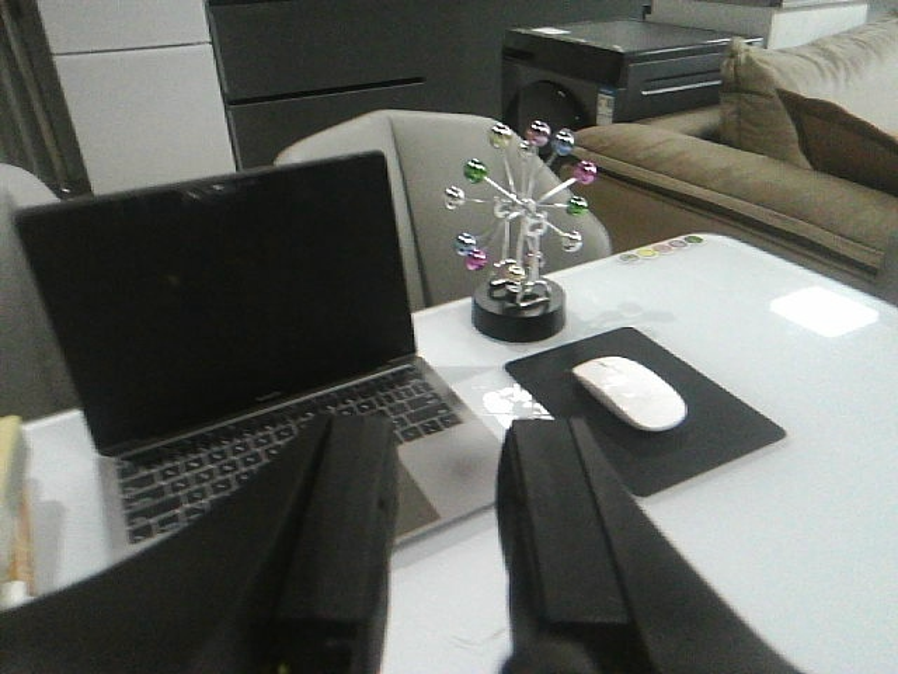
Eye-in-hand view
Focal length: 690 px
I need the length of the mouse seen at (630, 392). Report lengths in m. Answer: 0.105
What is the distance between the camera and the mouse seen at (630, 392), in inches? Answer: 24.0
